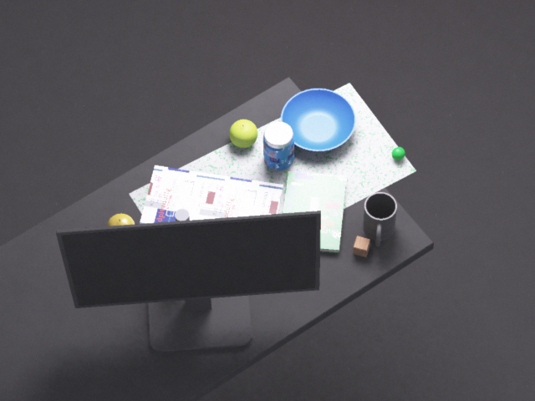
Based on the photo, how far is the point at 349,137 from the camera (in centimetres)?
371.1

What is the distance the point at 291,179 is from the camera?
3.687m

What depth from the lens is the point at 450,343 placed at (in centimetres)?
438.3

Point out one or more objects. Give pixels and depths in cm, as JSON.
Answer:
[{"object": "mug", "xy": [379, 216], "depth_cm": 364.6}, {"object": "cube", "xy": [361, 246], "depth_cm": 357.7}]

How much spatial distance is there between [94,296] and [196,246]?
289 millimetres

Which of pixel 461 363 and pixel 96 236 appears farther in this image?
pixel 461 363

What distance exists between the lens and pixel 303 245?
10.811 feet

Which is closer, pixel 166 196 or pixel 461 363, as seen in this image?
pixel 166 196

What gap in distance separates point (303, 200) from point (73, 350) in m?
0.612

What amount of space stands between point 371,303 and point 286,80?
85.8 cm

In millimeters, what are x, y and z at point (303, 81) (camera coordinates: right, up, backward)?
(107, 351, -4830)

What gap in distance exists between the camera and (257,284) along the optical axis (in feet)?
11.235

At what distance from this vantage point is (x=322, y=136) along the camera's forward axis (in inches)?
147.96

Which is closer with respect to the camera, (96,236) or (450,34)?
(96,236)

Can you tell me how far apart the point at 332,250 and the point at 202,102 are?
1306 mm

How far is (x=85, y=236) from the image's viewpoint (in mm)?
3198

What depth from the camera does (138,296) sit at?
342.9cm

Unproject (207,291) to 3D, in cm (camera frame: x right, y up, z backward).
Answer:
(-12.5, -19.2, -343.6)
